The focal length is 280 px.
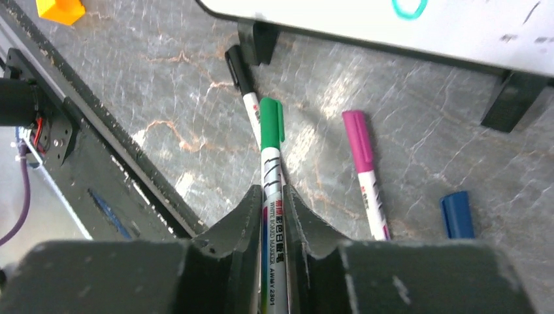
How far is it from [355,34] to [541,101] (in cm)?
10.0

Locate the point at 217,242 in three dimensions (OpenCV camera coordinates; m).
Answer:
(-0.015, 0.022, 0.073)

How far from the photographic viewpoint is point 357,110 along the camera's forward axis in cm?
18.0

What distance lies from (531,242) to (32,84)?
0.538 meters

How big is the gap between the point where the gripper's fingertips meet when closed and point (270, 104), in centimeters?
4.8

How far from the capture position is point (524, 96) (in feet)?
0.403

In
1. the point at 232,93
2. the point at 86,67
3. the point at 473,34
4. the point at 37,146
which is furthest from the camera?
the point at 37,146

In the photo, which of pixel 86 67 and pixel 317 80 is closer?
pixel 317 80

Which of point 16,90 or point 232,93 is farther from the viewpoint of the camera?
point 16,90

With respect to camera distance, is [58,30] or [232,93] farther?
[58,30]

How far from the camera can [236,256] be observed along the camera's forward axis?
62 millimetres

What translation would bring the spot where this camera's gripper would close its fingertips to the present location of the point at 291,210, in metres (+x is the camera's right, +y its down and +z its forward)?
(0.007, 0.002, -0.046)

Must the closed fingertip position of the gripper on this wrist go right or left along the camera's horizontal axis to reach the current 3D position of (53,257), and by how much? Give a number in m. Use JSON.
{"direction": "left", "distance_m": 0.025}

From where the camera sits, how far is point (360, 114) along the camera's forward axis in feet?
0.577

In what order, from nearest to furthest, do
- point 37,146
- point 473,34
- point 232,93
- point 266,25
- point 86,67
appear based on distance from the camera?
point 473,34 → point 266,25 → point 232,93 → point 86,67 → point 37,146

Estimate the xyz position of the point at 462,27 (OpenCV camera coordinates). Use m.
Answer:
(0.084, -0.059, 0.126)

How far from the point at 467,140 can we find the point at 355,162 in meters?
0.063

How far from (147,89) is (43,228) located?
1.047 ft

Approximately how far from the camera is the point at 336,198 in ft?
0.651

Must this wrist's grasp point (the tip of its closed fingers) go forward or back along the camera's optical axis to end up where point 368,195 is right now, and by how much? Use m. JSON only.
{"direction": "forward", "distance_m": 0.028}

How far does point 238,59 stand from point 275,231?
147mm

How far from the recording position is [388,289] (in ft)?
0.099

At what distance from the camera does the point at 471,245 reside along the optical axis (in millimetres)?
33

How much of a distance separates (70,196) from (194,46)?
0.281m

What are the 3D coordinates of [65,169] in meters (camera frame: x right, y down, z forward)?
(-0.282, 0.016, 0.374)

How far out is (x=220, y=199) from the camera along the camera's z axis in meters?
0.251

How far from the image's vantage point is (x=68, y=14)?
324 millimetres
